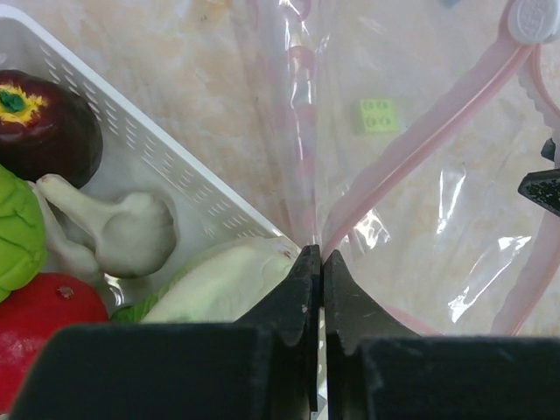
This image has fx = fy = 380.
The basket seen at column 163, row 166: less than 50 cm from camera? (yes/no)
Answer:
yes
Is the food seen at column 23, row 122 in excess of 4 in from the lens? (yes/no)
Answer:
yes
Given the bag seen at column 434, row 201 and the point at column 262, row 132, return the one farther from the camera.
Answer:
the bag seen at column 434, row 201
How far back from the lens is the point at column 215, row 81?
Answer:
33.4 cm
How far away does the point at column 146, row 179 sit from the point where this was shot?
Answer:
30.3 cm
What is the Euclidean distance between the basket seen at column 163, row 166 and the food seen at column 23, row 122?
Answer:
8.7 cm
